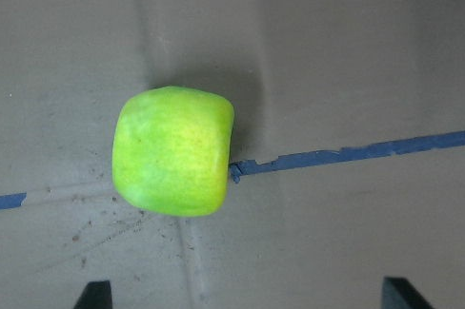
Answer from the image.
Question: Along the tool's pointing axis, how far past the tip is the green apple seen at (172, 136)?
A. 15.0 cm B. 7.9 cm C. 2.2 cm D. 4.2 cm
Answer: B.

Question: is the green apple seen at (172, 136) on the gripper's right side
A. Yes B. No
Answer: B.

